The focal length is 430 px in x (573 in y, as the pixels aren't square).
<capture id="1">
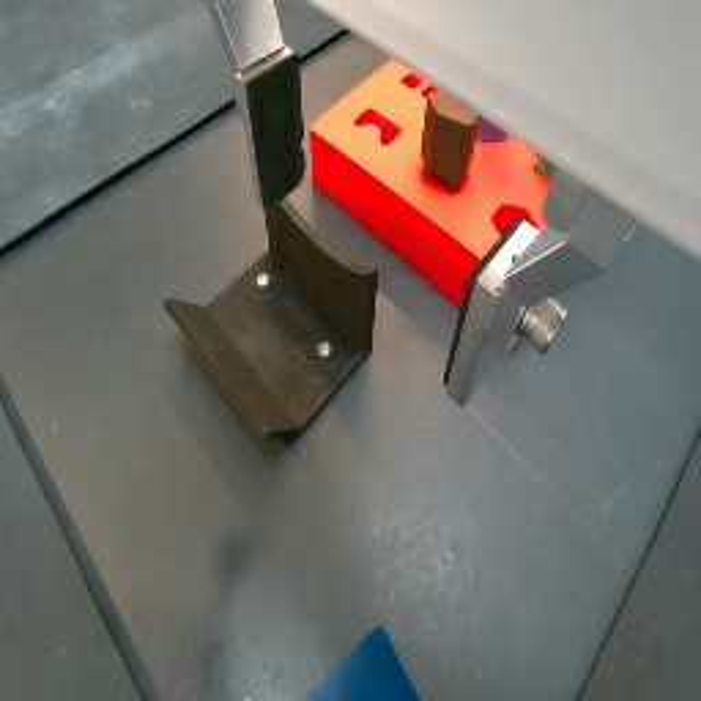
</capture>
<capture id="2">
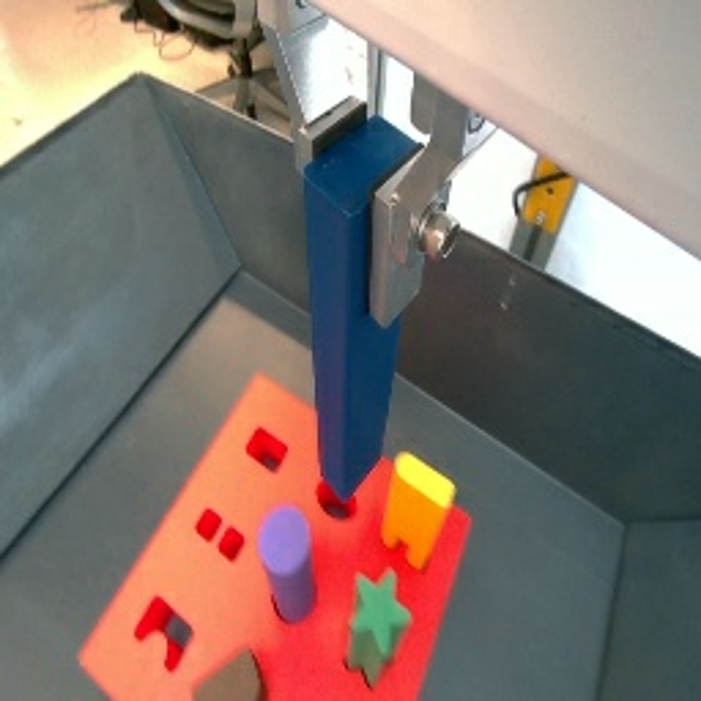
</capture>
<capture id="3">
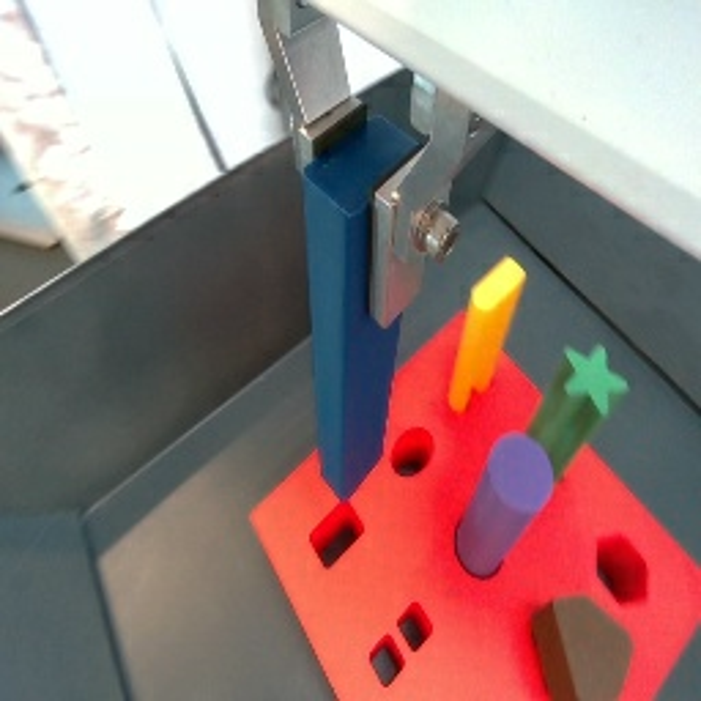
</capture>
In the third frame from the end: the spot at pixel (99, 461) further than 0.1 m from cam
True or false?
true

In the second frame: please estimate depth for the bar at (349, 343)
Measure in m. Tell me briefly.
Maybe 0.153 m.

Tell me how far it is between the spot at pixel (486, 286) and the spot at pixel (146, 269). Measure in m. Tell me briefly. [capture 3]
Roughly 0.249 m.

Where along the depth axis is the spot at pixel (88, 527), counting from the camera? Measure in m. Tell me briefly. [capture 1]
0.285 m from the camera.

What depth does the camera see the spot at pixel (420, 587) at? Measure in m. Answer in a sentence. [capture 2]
It's 0.346 m away.

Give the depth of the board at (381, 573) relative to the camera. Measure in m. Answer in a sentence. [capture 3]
I'd estimate 0.296 m.

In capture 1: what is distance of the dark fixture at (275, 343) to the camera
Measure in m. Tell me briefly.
Close to 0.340 m.

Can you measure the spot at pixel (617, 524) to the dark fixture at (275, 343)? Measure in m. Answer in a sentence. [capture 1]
It's about 0.262 m.

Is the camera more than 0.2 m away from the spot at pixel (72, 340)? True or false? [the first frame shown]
true

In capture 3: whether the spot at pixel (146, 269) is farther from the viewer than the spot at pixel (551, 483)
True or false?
true

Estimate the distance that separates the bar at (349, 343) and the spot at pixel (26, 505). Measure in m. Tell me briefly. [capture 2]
About 0.414 m, straight-line.

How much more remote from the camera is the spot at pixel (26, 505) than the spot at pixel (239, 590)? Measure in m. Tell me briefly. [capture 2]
Approximately 0.064 m.

